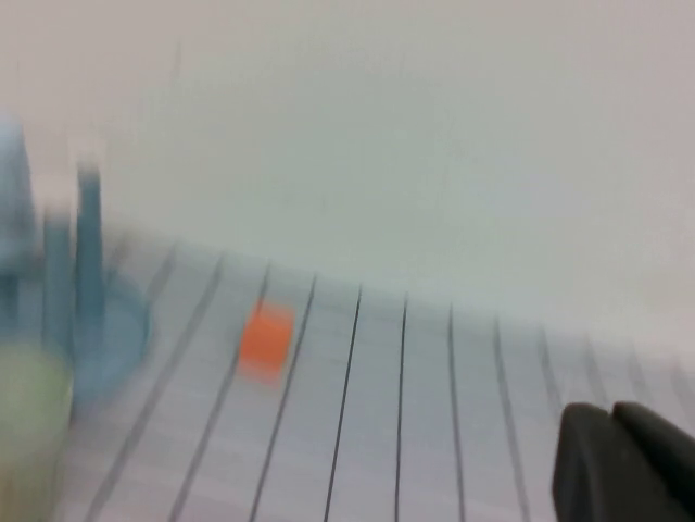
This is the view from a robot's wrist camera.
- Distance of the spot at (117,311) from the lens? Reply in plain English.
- Roughly 0.563 m from the viewpoint.
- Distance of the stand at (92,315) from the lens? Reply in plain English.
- Roughly 0.511 m from the viewpoint.
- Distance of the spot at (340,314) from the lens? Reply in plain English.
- Roughly 0.641 m from the viewpoint.
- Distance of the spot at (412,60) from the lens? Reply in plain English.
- Roughly 0.581 m from the viewpoint.
